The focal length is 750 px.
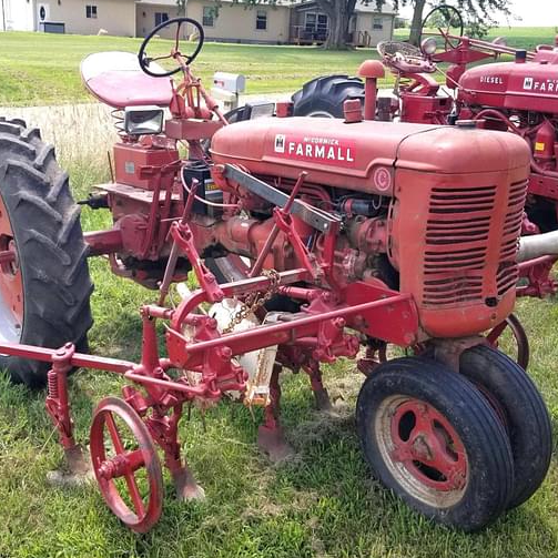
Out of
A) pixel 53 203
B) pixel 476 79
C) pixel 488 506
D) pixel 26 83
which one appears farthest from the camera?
pixel 26 83

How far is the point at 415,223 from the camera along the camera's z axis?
8.87 ft

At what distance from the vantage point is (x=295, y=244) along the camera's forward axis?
118 inches

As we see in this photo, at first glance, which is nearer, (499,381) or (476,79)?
(499,381)

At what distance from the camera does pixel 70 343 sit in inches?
125

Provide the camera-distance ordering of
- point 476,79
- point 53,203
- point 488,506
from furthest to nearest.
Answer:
point 476,79 > point 53,203 > point 488,506

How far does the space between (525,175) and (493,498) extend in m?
1.19

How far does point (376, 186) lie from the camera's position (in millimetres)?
2853

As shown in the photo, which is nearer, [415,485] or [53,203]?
[415,485]

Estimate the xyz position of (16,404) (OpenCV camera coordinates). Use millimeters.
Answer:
(-1271, 607, 3643)

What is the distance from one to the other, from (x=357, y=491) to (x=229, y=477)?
1.75ft

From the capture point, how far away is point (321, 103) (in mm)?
6153

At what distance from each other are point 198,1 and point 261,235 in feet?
160

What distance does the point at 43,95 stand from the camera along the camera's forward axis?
47.0 ft

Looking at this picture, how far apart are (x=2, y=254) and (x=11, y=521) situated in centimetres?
156

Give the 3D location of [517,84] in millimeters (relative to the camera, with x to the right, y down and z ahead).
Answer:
(1985, -1616, 6203)

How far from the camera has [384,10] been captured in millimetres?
52771

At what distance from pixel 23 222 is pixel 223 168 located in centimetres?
94

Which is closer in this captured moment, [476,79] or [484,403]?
[484,403]

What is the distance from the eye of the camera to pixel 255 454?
130 inches

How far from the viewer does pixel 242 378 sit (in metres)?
2.71

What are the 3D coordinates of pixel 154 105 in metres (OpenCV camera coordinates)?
(-0.77, -1.08, 4.70)

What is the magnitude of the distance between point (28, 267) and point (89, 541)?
1307 mm
